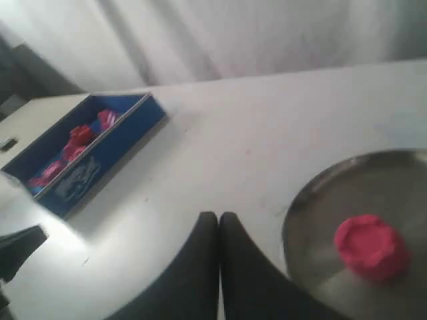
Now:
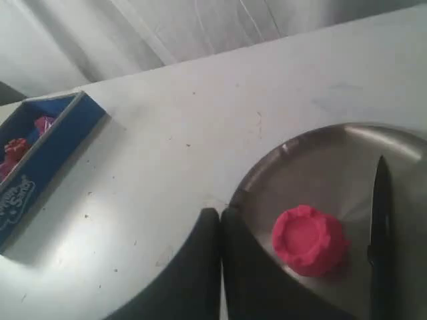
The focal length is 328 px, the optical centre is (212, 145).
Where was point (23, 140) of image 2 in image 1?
[87, 128]
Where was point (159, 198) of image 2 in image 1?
[215, 193]
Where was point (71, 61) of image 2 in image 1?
[135, 61]
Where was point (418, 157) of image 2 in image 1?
out of view
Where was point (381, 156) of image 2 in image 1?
out of view
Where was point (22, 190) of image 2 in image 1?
[89, 170]
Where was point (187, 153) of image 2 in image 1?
[244, 157]
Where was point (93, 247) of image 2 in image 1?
[150, 228]
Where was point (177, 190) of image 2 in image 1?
[233, 188]
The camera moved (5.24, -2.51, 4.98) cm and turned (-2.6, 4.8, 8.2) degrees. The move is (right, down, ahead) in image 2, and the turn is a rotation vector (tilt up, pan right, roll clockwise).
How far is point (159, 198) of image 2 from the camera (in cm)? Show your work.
In image 1: (215, 193)
Lens distortion: small
With the camera's turn undone = (215, 193) rotated by (2.6, -4.8, -8.2) degrees = (193, 179)
Shift in x = 193 - 159 = 34 px
Pixels from centre = 193 - 212 = -19 px
Depth = (focal length * move right - pixels from centre * move ahead) / shift = (328 * 5.24 - (-19) * 4.98) / 34 = (1718.72 - (-94.62)) / 34 = 1813.34 / 34 = 53.3 cm
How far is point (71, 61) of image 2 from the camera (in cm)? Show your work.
In image 1: (135, 61)
Lens distortion: small
With the camera's turn undone = (135, 61) rotated by (2.6, -4.8, -8.2) degrees = (91, 57)
Shift in x = 91 - 71 = 20 px
Pixels from centre = 91 - 212 = -121 px
Depth = (focal length * move right - pixels from centre * move ahead) / shift = (328 * 5.24 - (-121) * 4.98) / 20 = (1718.72 - (-602.58)) / 20 = 2321.3 / 20 = 116.1 cm
